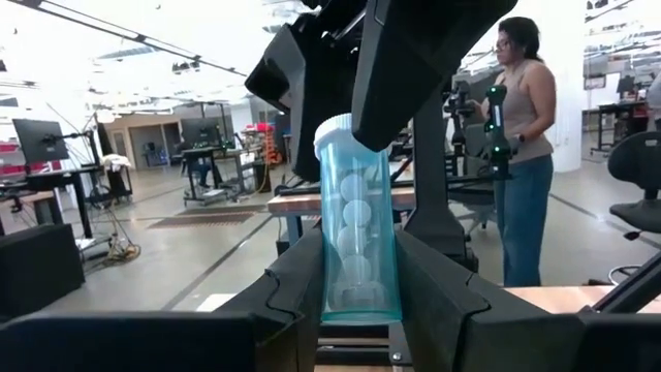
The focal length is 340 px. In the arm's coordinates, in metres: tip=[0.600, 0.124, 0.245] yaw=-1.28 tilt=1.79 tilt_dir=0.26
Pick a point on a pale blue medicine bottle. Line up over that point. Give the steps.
Pale blue medicine bottle: pixel (362, 290)
Where the gripper would land: (363, 247)
Gap right in the picture ~ -0.003 m
Gap up in the picture ~ -0.021 m
Picture right, in the arm's axes = (cos(yaw), sin(yaw)) = (cos(-1.28), sin(-1.28)) = (0.287, -0.958)
Picture up, in the arm's axes = (-sin(yaw), cos(yaw)) = (0.958, 0.287)
Move = gap right * picture right + gap up * picture up = -0.003 * (0.287, -0.958) + (-0.021) * (0.958, 0.287) = (-0.021, -0.003) m
New position = tip + move = (0.600, 0.124) + (-0.021, -0.003) = (0.579, 0.121) m
Length of the move = sqrt((-0.021)**2 + (-0.003)**2) = 0.021 m
Lined up before moving (within 0.02 m)? 0.021 >= 0.02, so no
